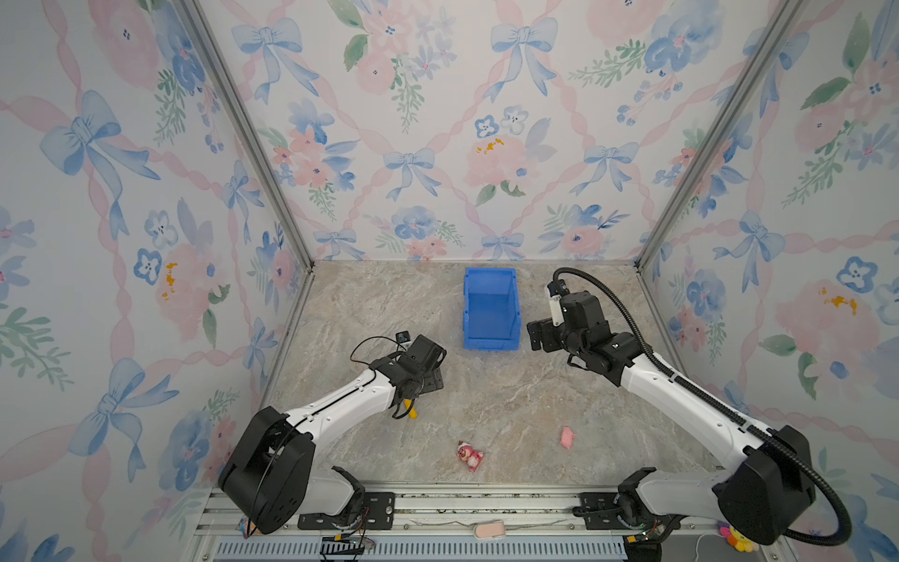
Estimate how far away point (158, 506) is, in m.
0.639
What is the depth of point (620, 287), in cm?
116.4
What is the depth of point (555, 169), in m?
0.993
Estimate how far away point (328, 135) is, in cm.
91.6
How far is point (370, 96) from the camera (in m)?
0.844
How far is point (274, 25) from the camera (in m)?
0.738
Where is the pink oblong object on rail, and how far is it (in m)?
(490, 530), 0.713 m
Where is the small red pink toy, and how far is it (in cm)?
(473, 458), 79.5 cm
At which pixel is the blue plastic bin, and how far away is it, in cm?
(485, 289), 111.2 cm
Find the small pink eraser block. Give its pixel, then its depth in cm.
(567, 436), 83.7 cm
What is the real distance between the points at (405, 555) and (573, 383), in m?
0.566
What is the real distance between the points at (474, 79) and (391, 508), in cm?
99.1
